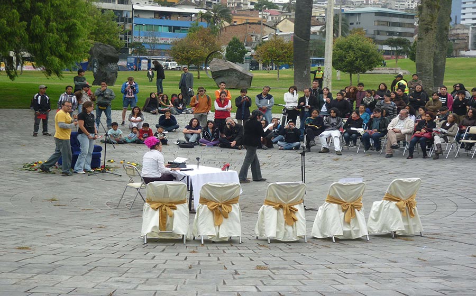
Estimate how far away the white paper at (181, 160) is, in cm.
1282.0
